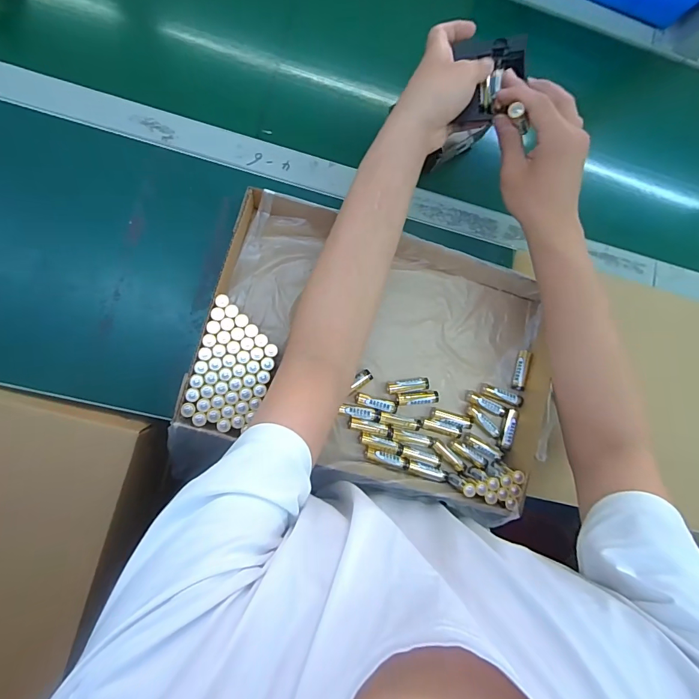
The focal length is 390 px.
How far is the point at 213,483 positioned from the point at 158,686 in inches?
4.51

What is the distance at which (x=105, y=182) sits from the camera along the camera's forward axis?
42.1 centimetres

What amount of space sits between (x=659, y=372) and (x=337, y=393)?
650mm

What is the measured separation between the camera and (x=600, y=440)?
0.406m

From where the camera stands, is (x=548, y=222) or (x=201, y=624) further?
(x=548, y=222)

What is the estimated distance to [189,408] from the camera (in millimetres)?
391

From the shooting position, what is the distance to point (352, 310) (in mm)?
386

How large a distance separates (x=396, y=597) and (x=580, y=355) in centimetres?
29.8

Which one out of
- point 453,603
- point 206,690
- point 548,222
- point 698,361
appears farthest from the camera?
point 698,361

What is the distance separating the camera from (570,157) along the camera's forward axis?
0.365 metres

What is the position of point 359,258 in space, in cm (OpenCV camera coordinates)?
(0.9, -9.0, 38.1)

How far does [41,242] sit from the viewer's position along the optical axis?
41.5 cm

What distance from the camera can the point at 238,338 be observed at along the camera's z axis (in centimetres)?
39.9

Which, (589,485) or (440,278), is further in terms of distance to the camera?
(440,278)

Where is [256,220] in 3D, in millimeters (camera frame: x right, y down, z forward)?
(-107, -149, 441)

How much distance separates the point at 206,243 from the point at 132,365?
16.6 centimetres

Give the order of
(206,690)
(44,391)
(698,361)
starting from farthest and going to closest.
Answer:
1. (698,361)
2. (44,391)
3. (206,690)

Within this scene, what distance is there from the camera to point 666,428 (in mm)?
714

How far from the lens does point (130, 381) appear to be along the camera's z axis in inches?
17.94

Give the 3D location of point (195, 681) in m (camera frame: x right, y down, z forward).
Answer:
(-0.074, 0.158, 0.196)

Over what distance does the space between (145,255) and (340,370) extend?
0.857ft

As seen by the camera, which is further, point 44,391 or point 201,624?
point 44,391

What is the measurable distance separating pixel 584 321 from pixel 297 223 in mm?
319
